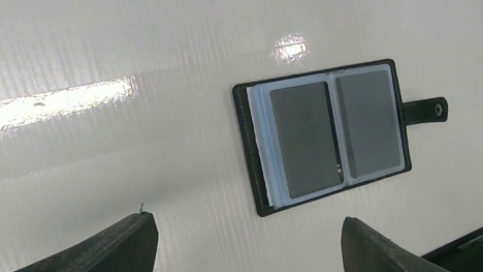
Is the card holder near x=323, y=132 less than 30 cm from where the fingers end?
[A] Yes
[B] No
A
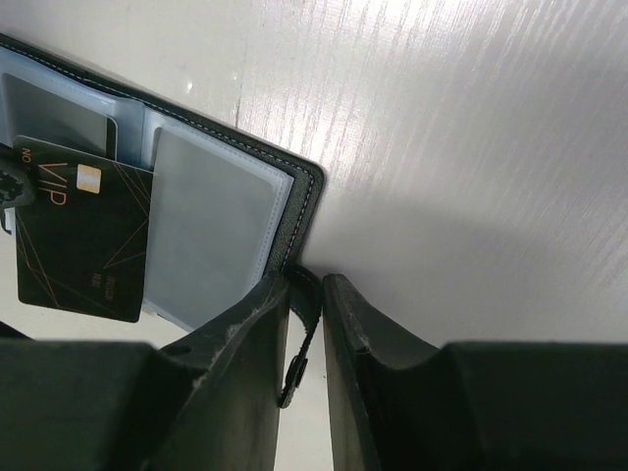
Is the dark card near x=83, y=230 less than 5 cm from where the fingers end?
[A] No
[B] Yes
A
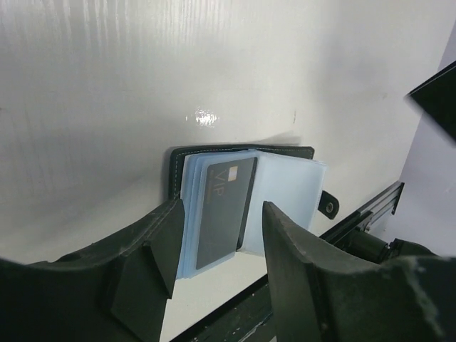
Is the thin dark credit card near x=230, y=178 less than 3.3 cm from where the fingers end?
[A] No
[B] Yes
A
